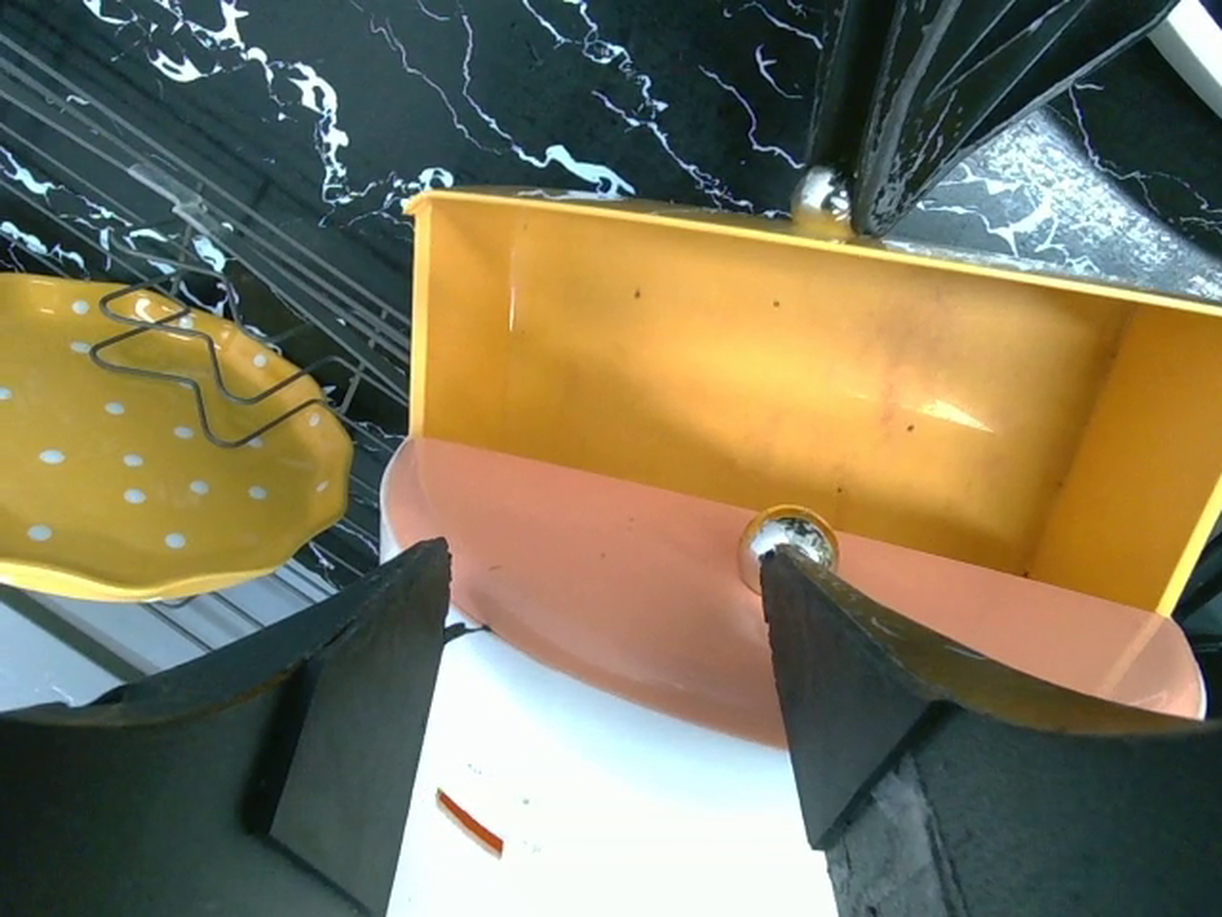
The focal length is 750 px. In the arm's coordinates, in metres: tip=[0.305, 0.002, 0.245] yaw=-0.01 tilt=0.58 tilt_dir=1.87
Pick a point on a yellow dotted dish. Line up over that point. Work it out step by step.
Yellow dotted dish: pixel (125, 507)
Going straight down, the gripper lands at: (680, 406)
Error right in the picture ≈ -0.225 m
Error up in the picture ≈ -0.048 m
Picture right, in the arm's axes = (cos(yaw), sin(yaw)) = (cos(-0.01), sin(-0.01)) = (1.000, -0.010)
Picture up, in the arm's axes = (-sin(yaw), cos(yaw)) = (0.010, 1.000)
Move = error right · picture right + error up · picture up = -0.225 · (1.000, -0.010) + (-0.048) · (0.010, 1.000) = (-0.225, -0.046) m
Target = tip + move = (0.305, 0.002) + (-0.225, -0.046) = (0.080, -0.044) m
Length of the move = √((-0.225)² + (-0.046)²) = 0.230 m
Already lined up (within 0.02 m)? 0.230 ≥ 0.02, so no
